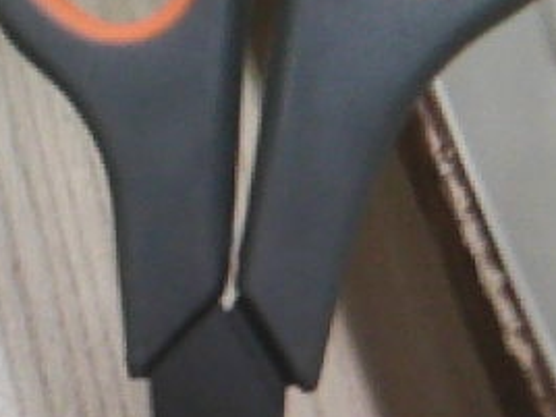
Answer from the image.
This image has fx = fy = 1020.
### I want to know how far the spot at pixel [81, 378] is from the camera.
The spot at pixel [81, 378] sits about 0.245 meters away.

### Which of these two is further from the camera: the spot at pixel [515, 384], the spot at pixel [173, 391]?
The spot at pixel [515, 384] is further away.

### Please identify which of the spot at pixel [306, 347] and the spot at pixel [503, 210] is nearest the camera.
I'd say the spot at pixel [306, 347].

### Estimate depth: the spot at pixel [189, 40].
Estimated at 0.096 meters.

### How far is the spot at pixel [476, 301] from where the picture was taken?
I'd say 0.209 meters.

### how far away is the spot at pixel [81, 378] from the spot at pixel [306, 347]
Roughly 0.157 meters.

